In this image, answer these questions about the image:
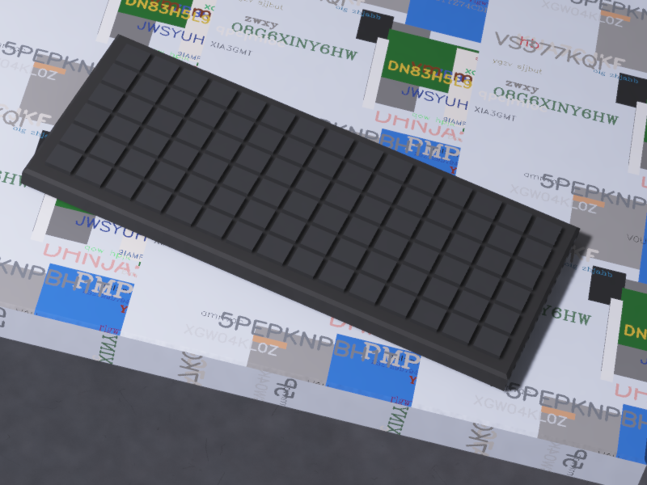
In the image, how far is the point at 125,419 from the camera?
2.630 meters

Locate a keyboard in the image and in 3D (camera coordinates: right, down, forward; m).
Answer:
(305,209), at (-0.010, -0.019, 1.600)

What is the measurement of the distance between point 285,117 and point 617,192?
0.679 ft

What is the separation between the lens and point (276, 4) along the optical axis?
1.732 m

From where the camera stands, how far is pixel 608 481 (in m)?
1.561

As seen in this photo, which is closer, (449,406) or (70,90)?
(449,406)

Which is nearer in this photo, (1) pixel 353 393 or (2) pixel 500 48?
(1) pixel 353 393

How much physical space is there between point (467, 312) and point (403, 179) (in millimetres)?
102

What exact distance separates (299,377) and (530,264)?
16.0cm

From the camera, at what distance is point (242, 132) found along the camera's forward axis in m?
1.631

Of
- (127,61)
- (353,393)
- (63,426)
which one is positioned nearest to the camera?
(353,393)

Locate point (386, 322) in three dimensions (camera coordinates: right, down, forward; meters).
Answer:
(0.036, 0.045, 1.559)

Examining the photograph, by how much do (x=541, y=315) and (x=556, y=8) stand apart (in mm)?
259

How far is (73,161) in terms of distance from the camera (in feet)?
5.228

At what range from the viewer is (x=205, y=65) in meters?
1.686

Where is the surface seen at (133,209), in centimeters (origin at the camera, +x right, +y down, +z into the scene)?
(-10.8, -1.9, 158.1)

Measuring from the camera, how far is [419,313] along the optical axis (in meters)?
1.564

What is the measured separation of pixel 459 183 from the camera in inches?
64.54
